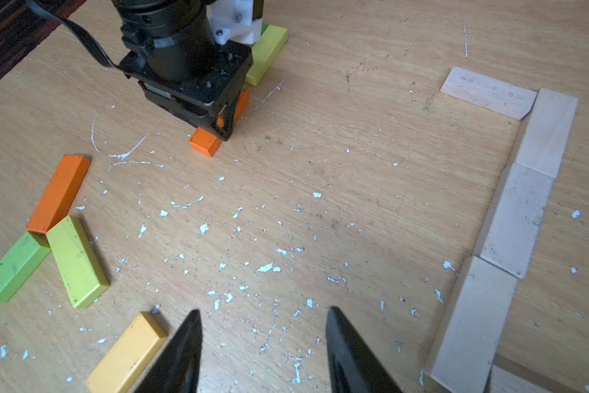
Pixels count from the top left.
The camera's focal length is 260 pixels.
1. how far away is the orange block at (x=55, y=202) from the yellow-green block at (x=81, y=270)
approx 9.0 centimetres
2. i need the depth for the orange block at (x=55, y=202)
About 28.6 centimetres.
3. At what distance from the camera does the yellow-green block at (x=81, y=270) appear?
24.6 centimetres from the camera.
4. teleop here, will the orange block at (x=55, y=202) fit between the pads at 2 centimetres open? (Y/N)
N
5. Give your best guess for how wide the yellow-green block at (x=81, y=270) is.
I'd say 3.6 centimetres.
